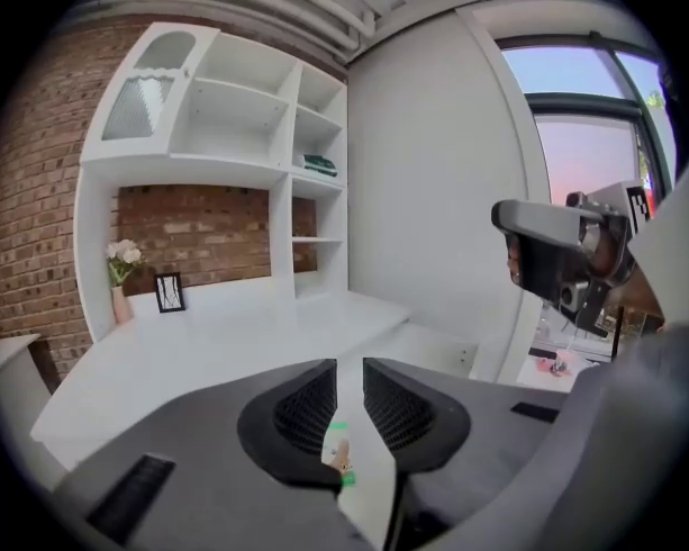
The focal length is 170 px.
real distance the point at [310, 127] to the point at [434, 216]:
773 mm.
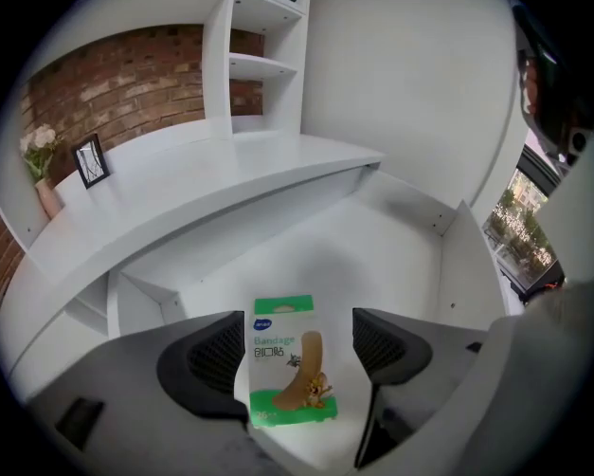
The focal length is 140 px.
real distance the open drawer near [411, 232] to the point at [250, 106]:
881 mm.
